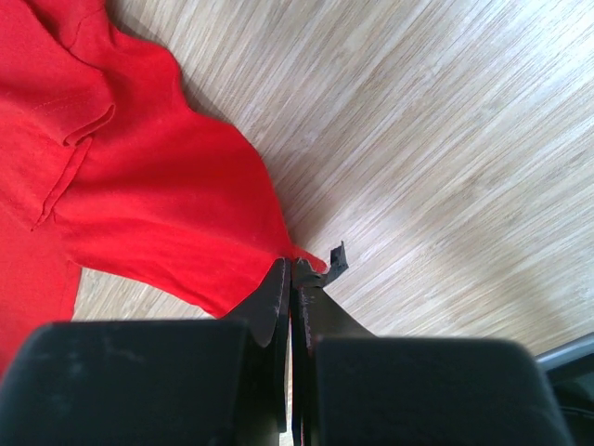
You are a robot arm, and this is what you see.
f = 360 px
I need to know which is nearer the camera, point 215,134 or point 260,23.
point 260,23
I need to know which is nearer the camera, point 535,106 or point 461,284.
point 535,106
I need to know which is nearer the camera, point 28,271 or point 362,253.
point 362,253
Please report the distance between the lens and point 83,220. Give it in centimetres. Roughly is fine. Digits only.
24
